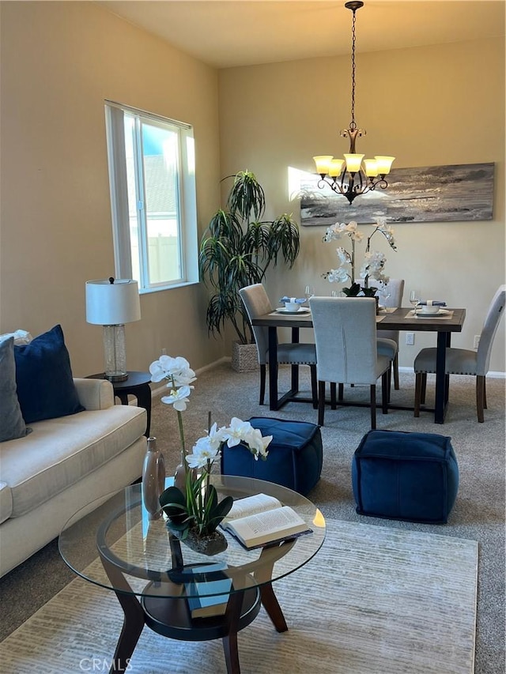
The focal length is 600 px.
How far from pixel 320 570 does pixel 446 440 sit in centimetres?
98

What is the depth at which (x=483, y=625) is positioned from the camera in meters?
2.12

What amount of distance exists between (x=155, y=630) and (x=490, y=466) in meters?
2.33

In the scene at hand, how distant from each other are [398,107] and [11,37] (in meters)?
3.39

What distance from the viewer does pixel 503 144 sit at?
5238 mm

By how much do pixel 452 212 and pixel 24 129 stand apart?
12.0 feet

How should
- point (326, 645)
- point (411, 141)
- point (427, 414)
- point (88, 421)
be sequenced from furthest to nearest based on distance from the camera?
point (411, 141) > point (427, 414) > point (88, 421) > point (326, 645)

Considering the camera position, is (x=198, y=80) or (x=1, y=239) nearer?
(x=1, y=239)

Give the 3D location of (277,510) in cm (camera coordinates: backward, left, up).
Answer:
(-204, -8, -59)

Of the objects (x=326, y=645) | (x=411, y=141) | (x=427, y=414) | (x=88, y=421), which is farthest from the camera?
(x=411, y=141)

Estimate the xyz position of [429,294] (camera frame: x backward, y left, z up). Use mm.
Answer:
(-5652, -1656, 400)

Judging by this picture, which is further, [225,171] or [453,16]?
[225,171]

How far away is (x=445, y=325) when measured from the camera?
4.02 meters

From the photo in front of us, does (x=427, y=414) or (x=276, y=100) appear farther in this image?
(x=276, y=100)

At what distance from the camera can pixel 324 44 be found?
17.2 ft

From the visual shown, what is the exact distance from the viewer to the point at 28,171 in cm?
360

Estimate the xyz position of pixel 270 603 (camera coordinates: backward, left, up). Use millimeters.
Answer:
(-2057, -61, -909)

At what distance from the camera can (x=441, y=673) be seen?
189cm

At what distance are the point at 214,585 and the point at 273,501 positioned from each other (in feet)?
1.53

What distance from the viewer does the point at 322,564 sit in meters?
2.50

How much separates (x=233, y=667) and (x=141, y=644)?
41 cm

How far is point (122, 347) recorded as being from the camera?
3.73 metres

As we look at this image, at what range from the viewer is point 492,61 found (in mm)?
5160
